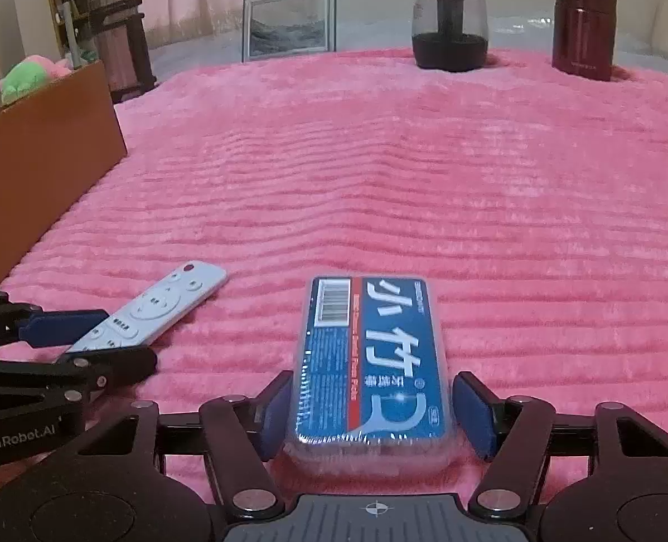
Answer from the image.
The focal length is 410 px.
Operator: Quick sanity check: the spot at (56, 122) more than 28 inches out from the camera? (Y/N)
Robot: N
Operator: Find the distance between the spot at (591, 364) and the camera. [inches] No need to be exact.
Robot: Somewhere near 6 inches.
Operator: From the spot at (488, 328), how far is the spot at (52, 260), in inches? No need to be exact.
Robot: I'd say 13 inches.
